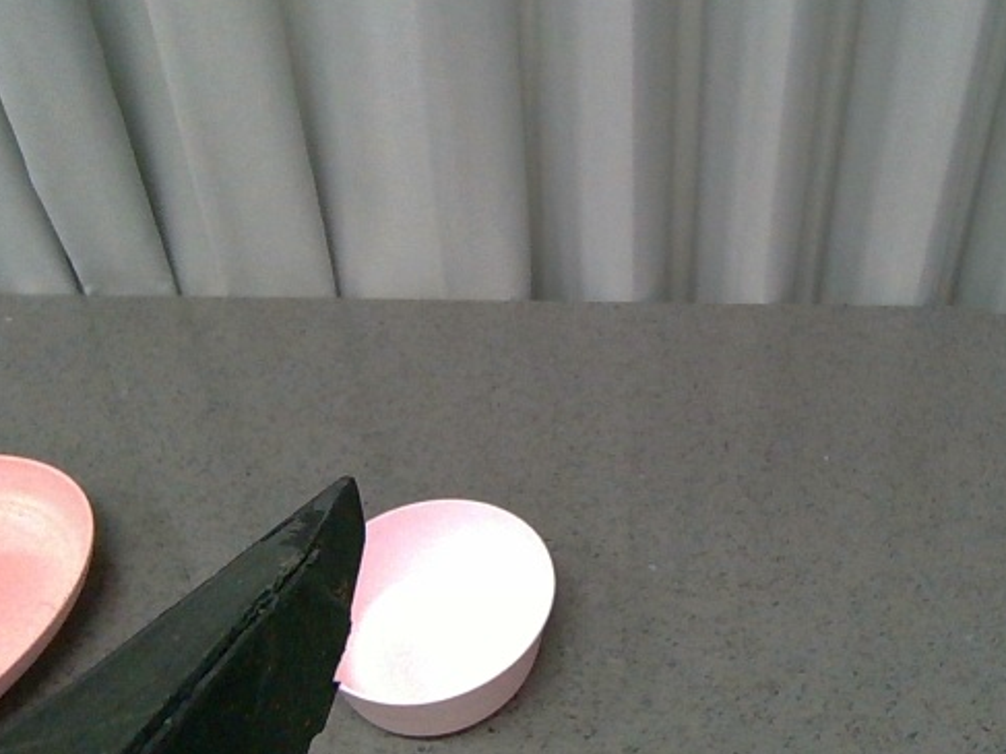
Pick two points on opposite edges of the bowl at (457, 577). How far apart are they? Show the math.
Real size ~ 11.9 cm
Opposite edges: (424, 737), (472, 500)
Size in the image = sqrt((472 - 424)**2 + (737 - 500)**2) = 242 px
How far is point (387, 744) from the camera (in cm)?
37.9
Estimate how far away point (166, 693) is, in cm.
6.5
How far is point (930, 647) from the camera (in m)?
0.420
